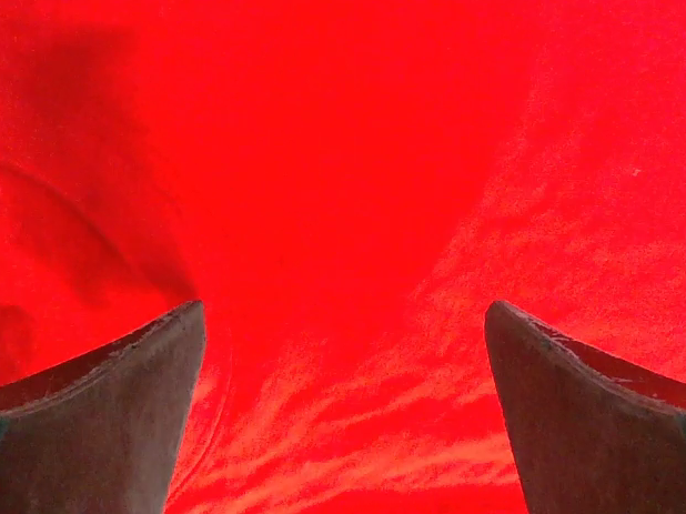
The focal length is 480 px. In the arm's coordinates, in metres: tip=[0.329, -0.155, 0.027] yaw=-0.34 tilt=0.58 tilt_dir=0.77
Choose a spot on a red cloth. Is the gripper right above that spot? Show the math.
Red cloth: pixel (353, 160)
Going straight down, the gripper lands at: (329, 291)
Gap right in the image ≈ 0.009 m
Gap up in the image ≈ 0.044 m
Image right, in the arm's axes = (cos(yaw), sin(yaw)) = (cos(-0.34), sin(-0.34)) = (0.943, -0.333)
Image up, in the arm's axes = (-sin(yaw), cos(yaw)) = (0.333, 0.943)
Move = gap right × image right + gap up × image up = 0.009 × (0.943, -0.333) + 0.044 × (0.333, 0.943) = (0.023, 0.038) m
Goal = tip + move = (0.329, -0.155) + (0.023, 0.038) = (0.352, -0.117) m
Distance to move = √(0.023² + 0.038²) = 0.044 m
Lined up (within 0.02 m)? 0.044 ≥ 0.02, so no
